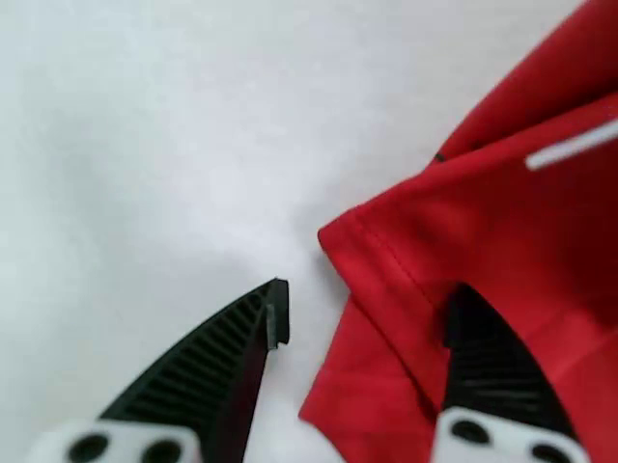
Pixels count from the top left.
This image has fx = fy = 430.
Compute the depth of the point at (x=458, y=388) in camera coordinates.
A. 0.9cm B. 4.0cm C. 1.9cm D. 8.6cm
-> D. 8.6cm
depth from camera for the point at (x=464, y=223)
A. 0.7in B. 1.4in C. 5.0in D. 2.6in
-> C. 5.0in
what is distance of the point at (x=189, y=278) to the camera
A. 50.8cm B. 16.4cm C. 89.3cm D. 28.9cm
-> B. 16.4cm
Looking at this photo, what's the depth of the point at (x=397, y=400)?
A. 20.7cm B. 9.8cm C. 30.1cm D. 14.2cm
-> D. 14.2cm
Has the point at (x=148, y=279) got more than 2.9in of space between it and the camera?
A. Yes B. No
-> A. Yes
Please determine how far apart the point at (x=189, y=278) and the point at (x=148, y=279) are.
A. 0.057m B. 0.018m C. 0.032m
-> B. 0.018m
